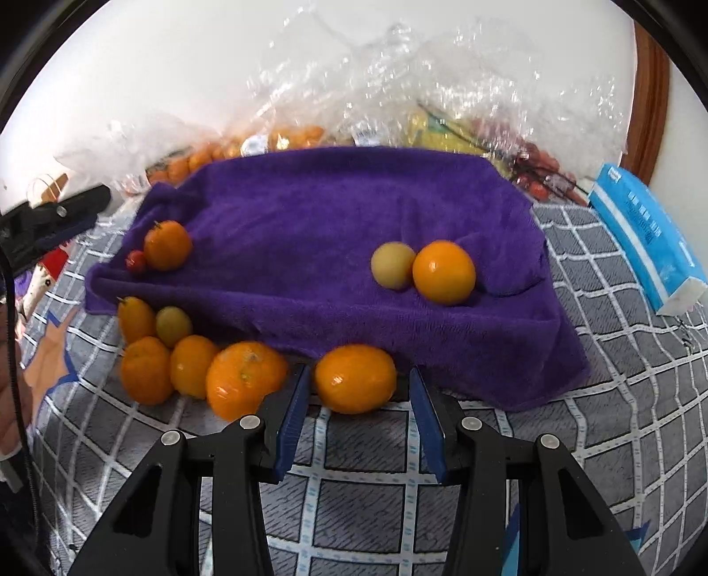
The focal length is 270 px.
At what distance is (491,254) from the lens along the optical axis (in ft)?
0.531

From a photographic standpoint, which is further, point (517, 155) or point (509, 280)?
point (517, 155)

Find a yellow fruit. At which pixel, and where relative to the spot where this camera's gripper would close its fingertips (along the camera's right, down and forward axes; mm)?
(392, 264), offset (17, -57, 20)

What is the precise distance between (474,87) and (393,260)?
24.5 centimetres

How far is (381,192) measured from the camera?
0.775 ft

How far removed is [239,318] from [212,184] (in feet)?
0.762

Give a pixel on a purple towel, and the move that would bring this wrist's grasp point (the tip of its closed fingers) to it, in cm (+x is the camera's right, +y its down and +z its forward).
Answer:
(309, 213), offset (-4.4, -11.3, 9.5)

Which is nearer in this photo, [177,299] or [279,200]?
[177,299]

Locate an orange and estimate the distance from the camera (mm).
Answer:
[355, 378], 108 mm

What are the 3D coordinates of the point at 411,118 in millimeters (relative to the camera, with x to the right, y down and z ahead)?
(61, -214, 263)

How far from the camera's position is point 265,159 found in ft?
0.857

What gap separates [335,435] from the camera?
11.4 centimetres

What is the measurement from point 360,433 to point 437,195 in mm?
206

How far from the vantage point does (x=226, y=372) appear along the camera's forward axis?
107mm

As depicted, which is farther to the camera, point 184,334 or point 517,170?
point 517,170

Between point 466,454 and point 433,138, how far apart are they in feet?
0.996

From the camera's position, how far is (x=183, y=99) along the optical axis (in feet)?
1.035

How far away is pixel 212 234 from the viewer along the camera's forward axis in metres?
0.219

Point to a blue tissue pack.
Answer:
(646, 234)

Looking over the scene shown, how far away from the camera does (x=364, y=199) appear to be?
0.232 m

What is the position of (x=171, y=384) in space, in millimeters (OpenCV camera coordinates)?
(-105, 46, 121)
